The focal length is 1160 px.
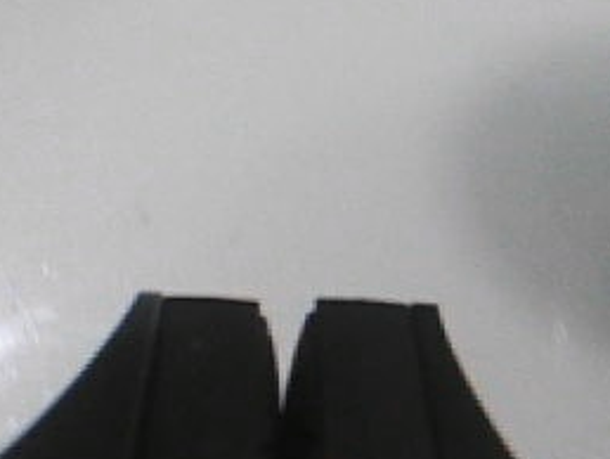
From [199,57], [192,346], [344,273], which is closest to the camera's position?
[192,346]

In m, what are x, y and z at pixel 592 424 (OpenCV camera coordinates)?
(0.085, 0.057, 0.353)

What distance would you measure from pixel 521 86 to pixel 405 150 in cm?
5.2

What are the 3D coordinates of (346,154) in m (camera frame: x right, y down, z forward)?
(0.015, -0.026, 0.406)

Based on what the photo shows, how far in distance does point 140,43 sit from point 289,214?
9.6 centimetres

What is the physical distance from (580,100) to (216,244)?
0.142 metres

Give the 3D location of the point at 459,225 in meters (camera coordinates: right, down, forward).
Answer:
(0.052, -0.001, 0.390)

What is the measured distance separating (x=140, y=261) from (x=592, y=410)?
14.9cm

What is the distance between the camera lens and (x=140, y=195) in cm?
39.8

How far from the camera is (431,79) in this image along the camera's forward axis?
0.424 meters

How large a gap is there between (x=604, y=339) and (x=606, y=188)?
5.7cm

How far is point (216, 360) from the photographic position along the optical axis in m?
0.104

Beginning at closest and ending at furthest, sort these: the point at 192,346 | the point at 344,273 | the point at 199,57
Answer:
the point at 192,346 < the point at 344,273 < the point at 199,57

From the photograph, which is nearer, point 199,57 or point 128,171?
point 128,171

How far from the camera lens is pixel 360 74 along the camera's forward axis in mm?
426

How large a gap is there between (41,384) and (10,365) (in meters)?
0.012

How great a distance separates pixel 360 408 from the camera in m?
0.098

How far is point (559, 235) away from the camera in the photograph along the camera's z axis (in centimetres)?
38.8

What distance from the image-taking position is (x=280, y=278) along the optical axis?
0.381m

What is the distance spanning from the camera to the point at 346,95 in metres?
0.421

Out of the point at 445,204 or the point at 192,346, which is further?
the point at 445,204

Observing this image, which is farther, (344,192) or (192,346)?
(344,192)

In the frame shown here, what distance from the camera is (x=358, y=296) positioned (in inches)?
14.74
